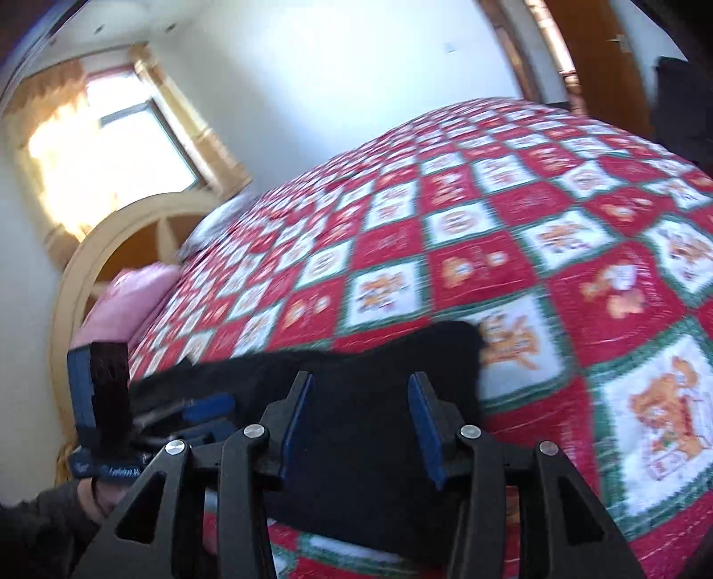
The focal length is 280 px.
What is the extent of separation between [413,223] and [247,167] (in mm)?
2582

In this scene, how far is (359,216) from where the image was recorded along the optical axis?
46.1cm

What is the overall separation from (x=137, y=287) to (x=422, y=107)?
2.285 meters

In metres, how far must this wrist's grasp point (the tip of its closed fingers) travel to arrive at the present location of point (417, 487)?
0.075

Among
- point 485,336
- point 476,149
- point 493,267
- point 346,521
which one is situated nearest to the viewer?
point 346,521

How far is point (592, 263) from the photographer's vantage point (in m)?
0.156

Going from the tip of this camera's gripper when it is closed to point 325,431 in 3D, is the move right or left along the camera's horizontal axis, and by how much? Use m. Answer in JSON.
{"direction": "left", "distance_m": 0.026}

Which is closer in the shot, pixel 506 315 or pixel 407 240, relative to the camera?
pixel 506 315

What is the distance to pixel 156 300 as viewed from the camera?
33.46 inches

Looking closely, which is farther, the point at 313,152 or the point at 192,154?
the point at 313,152

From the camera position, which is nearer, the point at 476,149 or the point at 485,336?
the point at 485,336

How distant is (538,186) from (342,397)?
0.346 meters

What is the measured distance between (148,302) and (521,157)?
1194mm

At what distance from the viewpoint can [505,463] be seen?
6.3 cm

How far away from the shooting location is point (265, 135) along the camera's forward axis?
81.13 inches

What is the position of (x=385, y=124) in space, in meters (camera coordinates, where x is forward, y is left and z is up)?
(1.914, -0.218, 1.526)

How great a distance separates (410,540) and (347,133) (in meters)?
2.500

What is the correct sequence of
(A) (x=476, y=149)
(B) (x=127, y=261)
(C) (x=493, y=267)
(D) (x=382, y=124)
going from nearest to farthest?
(C) (x=493, y=267) → (A) (x=476, y=149) → (B) (x=127, y=261) → (D) (x=382, y=124)

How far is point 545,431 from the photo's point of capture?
107mm

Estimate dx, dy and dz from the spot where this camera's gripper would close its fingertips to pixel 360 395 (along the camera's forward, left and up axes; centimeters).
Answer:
(6.9, 0.1, -3.0)

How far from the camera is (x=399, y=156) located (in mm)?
665

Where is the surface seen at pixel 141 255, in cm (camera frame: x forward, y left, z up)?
(113.9, 119.9, 28.1)

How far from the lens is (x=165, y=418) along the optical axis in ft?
0.619

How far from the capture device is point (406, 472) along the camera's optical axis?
5.51 inches

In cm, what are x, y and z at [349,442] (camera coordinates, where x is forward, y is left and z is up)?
(17.3, 0.7, -9.3)

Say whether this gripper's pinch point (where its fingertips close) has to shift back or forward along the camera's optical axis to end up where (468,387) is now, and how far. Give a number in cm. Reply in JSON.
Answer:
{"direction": "forward", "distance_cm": 2.7}

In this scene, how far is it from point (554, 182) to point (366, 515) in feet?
1.331
